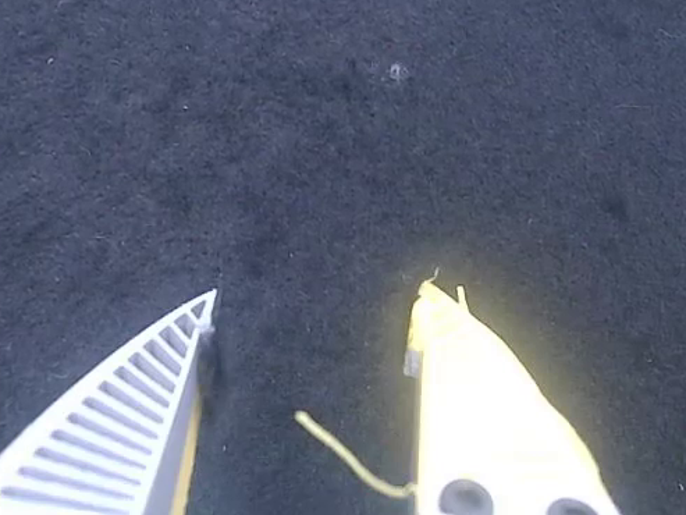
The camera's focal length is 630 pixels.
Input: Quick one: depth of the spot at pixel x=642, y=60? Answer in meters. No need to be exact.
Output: Estimated at 0.31 m.
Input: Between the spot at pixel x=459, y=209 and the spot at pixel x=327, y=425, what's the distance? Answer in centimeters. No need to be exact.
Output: ~9 cm
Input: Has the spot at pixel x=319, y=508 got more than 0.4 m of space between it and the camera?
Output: No
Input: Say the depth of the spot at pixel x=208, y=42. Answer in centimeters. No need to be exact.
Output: It's 22 cm away.
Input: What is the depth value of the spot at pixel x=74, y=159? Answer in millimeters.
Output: That's 185 mm.
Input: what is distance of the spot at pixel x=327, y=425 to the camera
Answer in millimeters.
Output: 180 mm or so.
